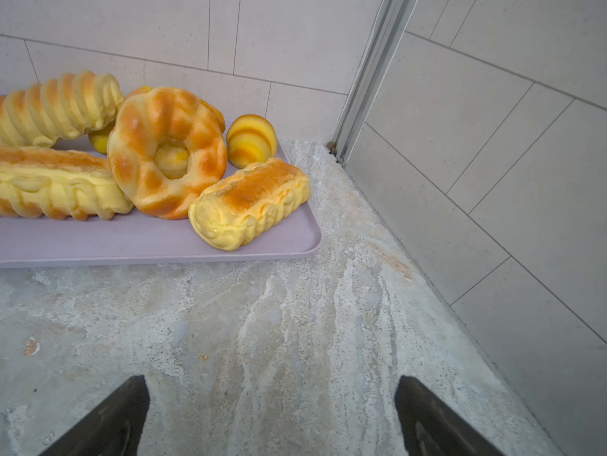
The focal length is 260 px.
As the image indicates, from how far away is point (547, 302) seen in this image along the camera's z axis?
0.27m

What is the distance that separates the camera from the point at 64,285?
161mm

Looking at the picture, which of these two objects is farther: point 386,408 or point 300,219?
point 300,219

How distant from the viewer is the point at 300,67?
0.40 metres

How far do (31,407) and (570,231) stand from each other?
41.5 centimetres

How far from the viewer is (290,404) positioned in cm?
15.9

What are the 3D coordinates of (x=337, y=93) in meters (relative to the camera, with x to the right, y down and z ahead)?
(0.051, -0.207, 0.452)

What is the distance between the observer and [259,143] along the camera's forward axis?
326 mm

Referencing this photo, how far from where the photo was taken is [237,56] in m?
0.36

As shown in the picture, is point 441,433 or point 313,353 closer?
point 441,433

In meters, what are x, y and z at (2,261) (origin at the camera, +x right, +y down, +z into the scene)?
(-0.216, 0.021, 0.154)

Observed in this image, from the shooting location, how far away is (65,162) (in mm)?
190

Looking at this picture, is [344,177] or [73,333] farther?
[344,177]

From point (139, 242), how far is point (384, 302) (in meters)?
0.23

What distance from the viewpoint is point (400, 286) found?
0.908 feet

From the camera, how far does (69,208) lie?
0.18 m

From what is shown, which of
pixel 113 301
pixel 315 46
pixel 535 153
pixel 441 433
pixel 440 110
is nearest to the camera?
pixel 441 433

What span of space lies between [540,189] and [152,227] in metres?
0.37

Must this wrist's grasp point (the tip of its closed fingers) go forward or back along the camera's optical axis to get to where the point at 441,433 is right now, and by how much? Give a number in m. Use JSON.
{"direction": "back", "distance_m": 0.021}

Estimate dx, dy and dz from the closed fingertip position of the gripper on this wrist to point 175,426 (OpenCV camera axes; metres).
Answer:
(-0.058, 0.048, 0.040)

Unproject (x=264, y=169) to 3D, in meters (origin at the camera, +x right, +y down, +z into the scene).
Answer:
(-0.044, -0.056, 0.269)

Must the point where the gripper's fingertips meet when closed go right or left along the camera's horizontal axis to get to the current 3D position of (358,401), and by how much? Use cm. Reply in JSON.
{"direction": "right", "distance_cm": 5.2}

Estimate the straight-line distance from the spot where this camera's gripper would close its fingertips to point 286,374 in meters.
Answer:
0.09

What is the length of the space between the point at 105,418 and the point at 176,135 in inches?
8.07

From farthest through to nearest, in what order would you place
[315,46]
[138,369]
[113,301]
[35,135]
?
1. [315,46]
2. [35,135]
3. [113,301]
4. [138,369]

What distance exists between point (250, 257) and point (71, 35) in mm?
335

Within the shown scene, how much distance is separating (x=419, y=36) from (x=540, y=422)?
17.22 inches
